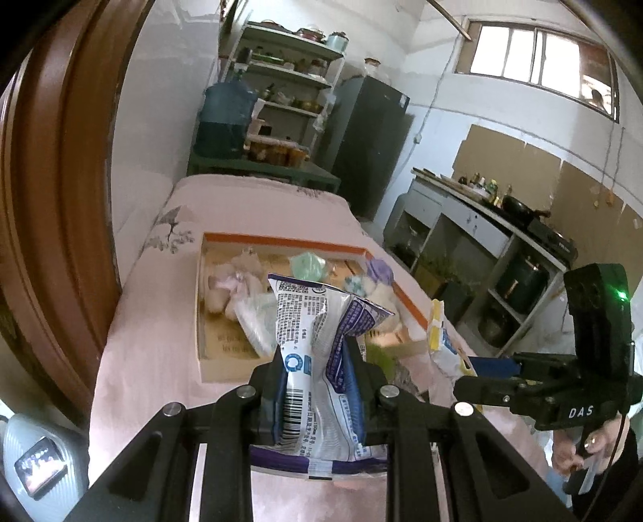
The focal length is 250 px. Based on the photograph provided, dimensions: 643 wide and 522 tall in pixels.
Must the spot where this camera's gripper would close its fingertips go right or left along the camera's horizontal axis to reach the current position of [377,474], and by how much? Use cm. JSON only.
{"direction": "right", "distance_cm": 2.5}

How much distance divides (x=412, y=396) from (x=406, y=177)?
2599 millimetres

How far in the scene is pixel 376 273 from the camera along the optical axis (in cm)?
30.1

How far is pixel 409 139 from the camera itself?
2152mm

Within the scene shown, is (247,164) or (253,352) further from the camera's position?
(247,164)

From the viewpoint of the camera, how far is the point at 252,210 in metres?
0.542

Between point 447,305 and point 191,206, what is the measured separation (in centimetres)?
140.3

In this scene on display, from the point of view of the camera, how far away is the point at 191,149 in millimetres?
905

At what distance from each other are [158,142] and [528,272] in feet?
5.043

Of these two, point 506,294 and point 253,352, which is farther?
point 506,294

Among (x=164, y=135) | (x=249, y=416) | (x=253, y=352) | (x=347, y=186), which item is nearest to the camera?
(x=249, y=416)

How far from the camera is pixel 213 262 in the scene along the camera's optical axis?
1.098ft

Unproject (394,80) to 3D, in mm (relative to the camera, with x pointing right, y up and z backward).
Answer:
(894, 2379, -2108)

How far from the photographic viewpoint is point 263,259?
380mm

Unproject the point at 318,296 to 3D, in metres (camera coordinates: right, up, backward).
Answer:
(0.000, -0.008, -0.120)

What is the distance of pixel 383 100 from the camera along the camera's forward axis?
1.812m

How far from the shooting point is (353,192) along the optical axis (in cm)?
240.0

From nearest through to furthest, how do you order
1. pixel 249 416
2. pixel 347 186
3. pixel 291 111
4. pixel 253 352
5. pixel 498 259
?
pixel 249 416
pixel 253 352
pixel 498 259
pixel 291 111
pixel 347 186

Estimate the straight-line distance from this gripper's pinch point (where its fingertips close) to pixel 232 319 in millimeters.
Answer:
149

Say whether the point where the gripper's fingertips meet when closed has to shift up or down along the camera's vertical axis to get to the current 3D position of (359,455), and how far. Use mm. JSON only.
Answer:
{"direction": "down", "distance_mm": 36}

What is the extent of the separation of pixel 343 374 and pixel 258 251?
31.5 centimetres

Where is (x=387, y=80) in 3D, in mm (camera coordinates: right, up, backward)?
(772, 2251, -2005)

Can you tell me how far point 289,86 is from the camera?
1.826 metres

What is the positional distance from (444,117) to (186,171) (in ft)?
7.313

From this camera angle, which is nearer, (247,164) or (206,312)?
(206,312)

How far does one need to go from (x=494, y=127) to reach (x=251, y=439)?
2299 mm

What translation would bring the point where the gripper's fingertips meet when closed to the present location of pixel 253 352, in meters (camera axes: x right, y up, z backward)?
(-0.066, -0.038, -0.105)
